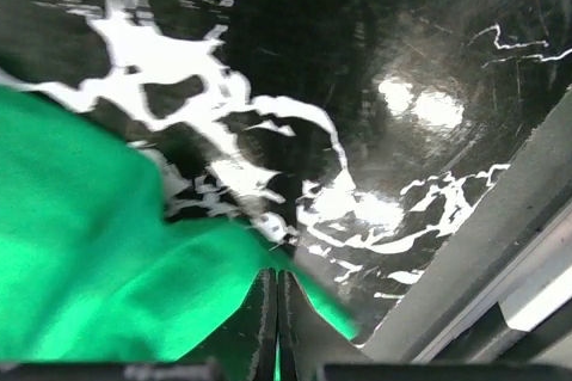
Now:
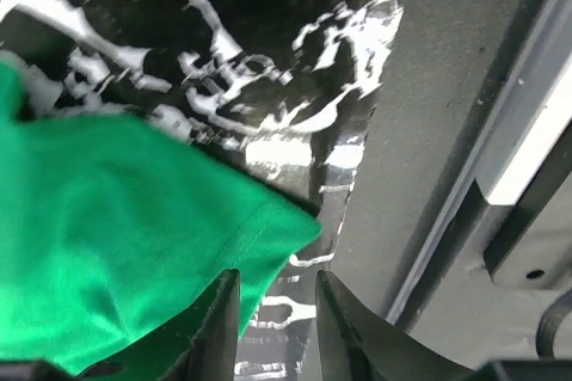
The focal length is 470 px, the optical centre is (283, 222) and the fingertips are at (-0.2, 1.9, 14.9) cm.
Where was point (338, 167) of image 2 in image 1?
[398, 282]
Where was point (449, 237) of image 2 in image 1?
[463, 343]
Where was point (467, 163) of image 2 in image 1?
[490, 284]
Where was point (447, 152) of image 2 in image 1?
[477, 274]
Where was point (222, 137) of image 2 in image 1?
[311, 244]
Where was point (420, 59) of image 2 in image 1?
[488, 213]
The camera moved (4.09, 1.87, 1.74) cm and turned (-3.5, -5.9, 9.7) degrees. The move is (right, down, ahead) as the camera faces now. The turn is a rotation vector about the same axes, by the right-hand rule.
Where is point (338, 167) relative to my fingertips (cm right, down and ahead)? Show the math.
Match in image 1: (398, 282)
Lens distortion: small
With the camera's turn undone = (398, 282) rotated by (3.5, 5.9, -9.7) degrees = (456, 230)
Shift in x = 456 - 338 = 118 px
Pixels from centre = 456 - 283 = 173 px
Depth = (focal length * move right - pixels from centre * move ahead) / shift = (470 * 4.09 - 173 * 1.74) / 118 = (1922.3 - 301.02) / 118 = 1621.28 / 118 = 13.7 cm
Right of the camera = (x - centre x) * depth / focal length = (338 - 283) * 13.7 / 470 = 1.6 cm
Down from the camera = (y - centre y) * depth / focal length = (167 - 222) * 13.7 / 470 = -1.6 cm
From the fingertips = (right, down, depth) - fingertips = (1.6, -1.6, 13.7) - (-0.2, 1.9, 14.9) = (1.8, -3.5, -1.2) cm
Would closing now pinch that exact spot? no
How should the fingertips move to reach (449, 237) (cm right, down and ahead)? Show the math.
Match in image 1: (463, 343)
Lens distortion: small
With the camera's turn undone = (463, 343) rotated by (3.5, 5.9, -9.7) degrees = (535, 281)
Shift in x = 535 - 449 = 86 px
Pixels from centre = 535 - 283 = 252 px
Depth = (focal length * move right - pixels from centre * move ahead) / shift = (470 * 4.09 - 252 * 1.74) / 86 = (1922.3 - 438.48) / 86 = 1483.82 / 86 = 17.3 cm
Right of the camera = (x - centre x) * depth / focal length = (449 - 283) * 17.3 / 470 = 6.1 cm
Down from the camera = (y - centre y) * depth / focal length = (237 - 222) * 17.3 / 470 = 0.6 cm
From the fingertips = (right, down, depth) - fingertips = (6.1, 0.6, 17.3) - (-0.2, 1.9, 14.9) = (6.3, -1.3, 2.4) cm
Would closing now pinch that exact spot? no
